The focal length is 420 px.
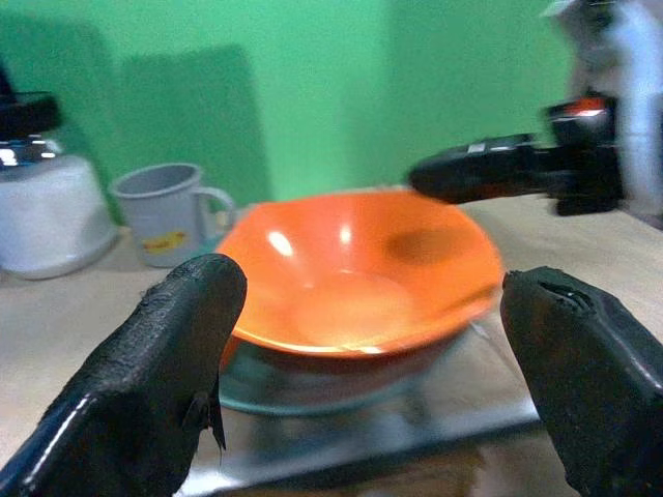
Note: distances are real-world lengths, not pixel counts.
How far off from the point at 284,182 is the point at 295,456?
351 millimetres

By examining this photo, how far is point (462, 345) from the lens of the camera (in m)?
0.27

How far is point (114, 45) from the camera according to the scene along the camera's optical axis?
41.5 centimetres

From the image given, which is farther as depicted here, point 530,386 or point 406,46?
point 406,46

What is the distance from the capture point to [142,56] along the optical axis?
1.391ft

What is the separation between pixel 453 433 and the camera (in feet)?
0.74

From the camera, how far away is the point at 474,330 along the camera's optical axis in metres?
0.28

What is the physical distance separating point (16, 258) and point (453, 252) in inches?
15.58

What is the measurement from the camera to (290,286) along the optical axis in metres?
0.34

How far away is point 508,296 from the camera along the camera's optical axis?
0.324ft

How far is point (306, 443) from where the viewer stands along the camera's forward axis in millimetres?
224

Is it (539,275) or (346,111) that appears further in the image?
(346,111)

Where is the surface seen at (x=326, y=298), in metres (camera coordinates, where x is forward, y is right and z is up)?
(0.328, -0.006, -0.038)

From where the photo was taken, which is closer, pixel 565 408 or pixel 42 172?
pixel 565 408

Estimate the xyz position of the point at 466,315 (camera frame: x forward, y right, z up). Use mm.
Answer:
(231, 72, -36)

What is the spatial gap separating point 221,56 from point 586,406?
462 millimetres

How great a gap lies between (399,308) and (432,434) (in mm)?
100

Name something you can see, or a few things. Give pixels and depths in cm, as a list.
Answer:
- bowl (352, 279): 34.4 cm
